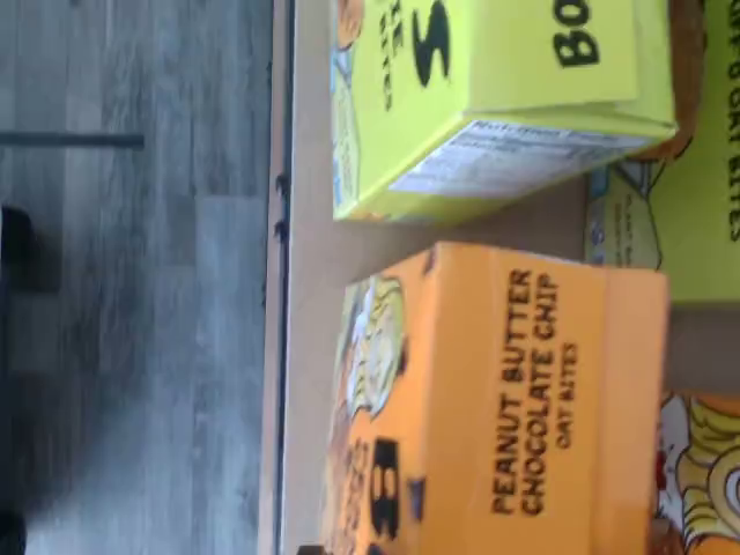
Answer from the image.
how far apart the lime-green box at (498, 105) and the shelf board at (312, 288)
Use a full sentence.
The distance separating the lime-green box at (498, 105) and the shelf board at (312, 288) is roughly 0.154 m.

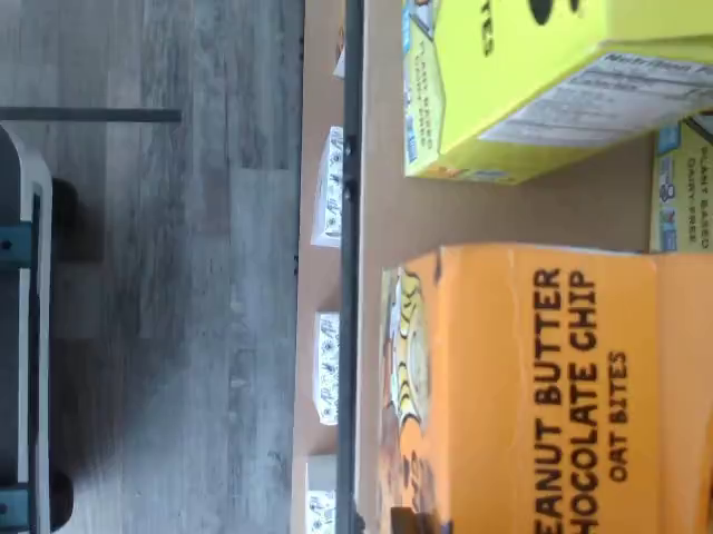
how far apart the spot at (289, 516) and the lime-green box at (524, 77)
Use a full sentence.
The distance separating the spot at (289, 516) and the lime-green box at (524, 77) is roughly 0.922 m.

